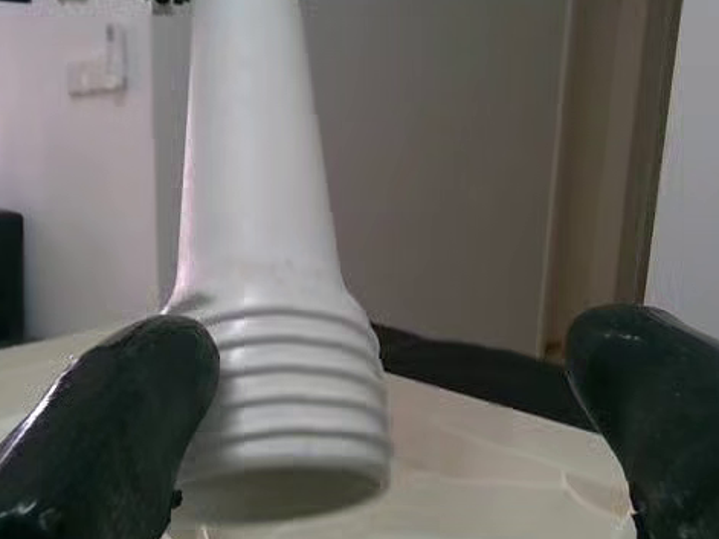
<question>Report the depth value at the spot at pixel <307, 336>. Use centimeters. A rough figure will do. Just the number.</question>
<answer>10</answer>
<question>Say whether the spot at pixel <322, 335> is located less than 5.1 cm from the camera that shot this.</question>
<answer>nope</answer>
